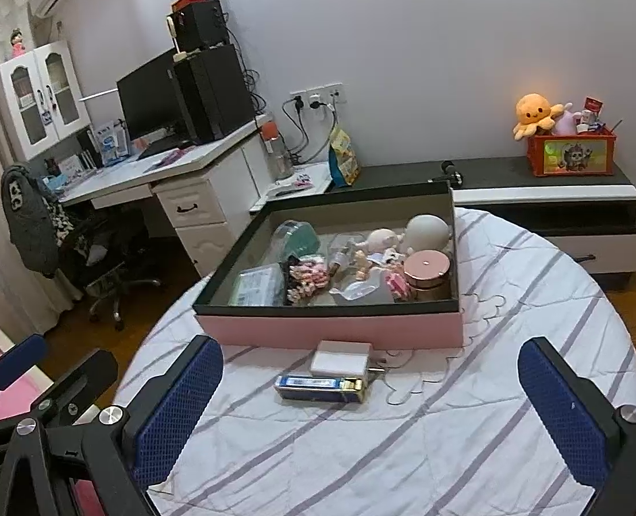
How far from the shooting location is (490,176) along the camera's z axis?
114.0cm

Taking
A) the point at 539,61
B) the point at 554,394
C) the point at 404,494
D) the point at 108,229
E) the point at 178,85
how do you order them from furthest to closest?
the point at 108,229 → the point at 178,85 → the point at 539,61 → the point at 404,494 → the point at 554,394

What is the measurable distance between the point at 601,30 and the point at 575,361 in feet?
4.408

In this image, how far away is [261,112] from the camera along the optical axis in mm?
1517

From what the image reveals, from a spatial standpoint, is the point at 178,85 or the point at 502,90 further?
the point at 178,85

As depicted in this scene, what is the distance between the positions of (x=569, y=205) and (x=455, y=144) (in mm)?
547

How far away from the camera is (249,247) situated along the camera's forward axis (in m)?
0.488

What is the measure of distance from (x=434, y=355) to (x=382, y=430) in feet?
0.280

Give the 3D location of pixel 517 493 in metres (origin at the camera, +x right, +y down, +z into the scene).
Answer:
(0.126, 0.163, 0.170)

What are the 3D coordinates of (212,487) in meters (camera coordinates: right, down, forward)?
(-0.095, 0.191, 0.244)

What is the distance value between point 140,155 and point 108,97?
0.656 m

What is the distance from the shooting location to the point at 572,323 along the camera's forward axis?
261 mm

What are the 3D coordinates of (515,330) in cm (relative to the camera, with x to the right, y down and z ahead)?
(17.8, 6.9, 28.3)

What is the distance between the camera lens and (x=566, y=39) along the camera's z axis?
34.22 inches

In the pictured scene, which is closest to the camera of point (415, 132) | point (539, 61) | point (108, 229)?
point (539, 61)

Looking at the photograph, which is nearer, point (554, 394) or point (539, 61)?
point (554, 394)

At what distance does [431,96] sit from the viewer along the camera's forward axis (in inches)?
48.11

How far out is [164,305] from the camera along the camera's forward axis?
1808 millimetres

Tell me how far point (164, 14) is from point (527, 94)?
1712 mm

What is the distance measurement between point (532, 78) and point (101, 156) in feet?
8.221

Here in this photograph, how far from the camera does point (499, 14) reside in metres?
0.925

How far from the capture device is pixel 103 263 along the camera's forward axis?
165.1cm

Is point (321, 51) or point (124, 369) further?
point (124, 369)
